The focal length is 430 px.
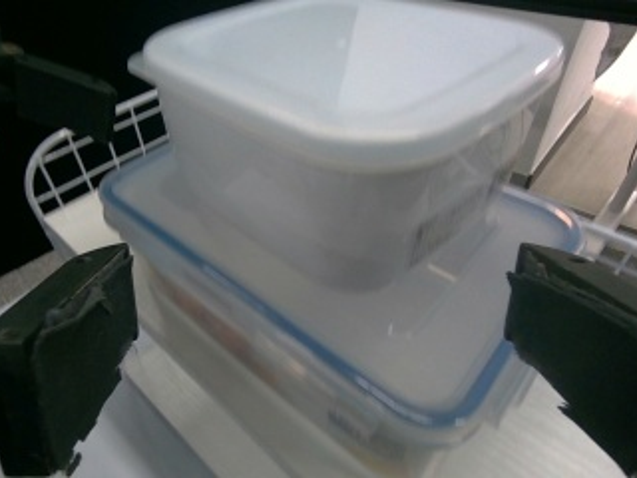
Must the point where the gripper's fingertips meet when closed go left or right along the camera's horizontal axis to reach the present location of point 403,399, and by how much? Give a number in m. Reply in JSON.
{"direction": "right", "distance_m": 0.024}

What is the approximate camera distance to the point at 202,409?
383 millimetres

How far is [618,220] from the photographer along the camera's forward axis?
58.03 inches

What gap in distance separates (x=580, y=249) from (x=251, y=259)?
0.126 meters

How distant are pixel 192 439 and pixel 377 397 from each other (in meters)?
0.297

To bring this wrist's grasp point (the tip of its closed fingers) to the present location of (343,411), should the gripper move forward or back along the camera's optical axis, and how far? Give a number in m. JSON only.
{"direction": "forward", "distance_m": 0.024}

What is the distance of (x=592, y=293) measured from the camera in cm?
7.7

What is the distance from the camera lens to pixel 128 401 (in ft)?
1.323

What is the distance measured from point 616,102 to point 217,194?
7.970 ft

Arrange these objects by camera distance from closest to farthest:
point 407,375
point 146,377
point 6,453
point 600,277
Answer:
point 6,453 < point 600,277 < point 407,375 < point 146,377

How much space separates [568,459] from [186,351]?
0.326 metres

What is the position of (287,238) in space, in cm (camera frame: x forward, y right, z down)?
(17.0, -1.2, 0.0)

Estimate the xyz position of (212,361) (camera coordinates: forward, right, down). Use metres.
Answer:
(0.210, -0.053, 0.060)

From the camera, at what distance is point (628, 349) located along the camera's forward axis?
0.226 ft

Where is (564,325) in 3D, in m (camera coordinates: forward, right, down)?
(0.081, 0.044, 0.015)

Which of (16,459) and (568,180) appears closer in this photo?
(16,459)

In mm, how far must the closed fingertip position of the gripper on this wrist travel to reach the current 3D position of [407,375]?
47

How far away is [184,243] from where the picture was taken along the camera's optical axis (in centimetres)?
17.4

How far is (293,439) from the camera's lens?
0.183 metres

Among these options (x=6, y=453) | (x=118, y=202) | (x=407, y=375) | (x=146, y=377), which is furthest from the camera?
(x=146, y=377)

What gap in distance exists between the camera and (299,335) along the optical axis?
0.465 feet

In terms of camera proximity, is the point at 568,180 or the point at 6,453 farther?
the point at 568,180

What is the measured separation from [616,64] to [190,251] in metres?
2.850

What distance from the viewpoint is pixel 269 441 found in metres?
0.184

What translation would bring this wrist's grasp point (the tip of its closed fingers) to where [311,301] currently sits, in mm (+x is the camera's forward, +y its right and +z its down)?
(39, -2, 15)
